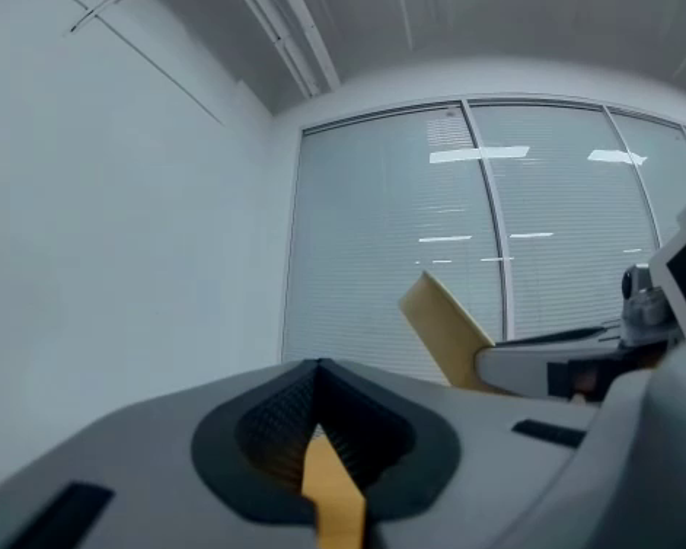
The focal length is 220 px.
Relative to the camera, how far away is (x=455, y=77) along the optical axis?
1.085m

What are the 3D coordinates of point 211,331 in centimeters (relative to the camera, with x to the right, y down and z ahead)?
(-60.4, 27.8, 90.9)

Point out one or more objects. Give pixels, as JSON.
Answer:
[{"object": "container", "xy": [443, 322]}]

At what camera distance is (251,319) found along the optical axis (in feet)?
3.643

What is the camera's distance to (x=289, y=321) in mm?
1091

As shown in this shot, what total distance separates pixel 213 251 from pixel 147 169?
450mm

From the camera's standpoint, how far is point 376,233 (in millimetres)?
1064

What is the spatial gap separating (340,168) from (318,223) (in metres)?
0.360

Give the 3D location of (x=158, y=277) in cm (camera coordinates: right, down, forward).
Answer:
(-67.6, 2.3, 64.5)

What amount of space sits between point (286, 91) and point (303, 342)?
1901 millimetres

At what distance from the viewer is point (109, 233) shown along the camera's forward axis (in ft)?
1.508

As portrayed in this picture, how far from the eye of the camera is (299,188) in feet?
3.994

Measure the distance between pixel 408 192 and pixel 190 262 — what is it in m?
1.074

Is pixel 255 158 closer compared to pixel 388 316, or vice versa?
pixel 388 316

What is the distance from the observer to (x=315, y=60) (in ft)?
3.301

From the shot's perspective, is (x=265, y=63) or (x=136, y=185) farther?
(x=265, y=63)

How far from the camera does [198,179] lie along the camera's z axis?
30.61 inches
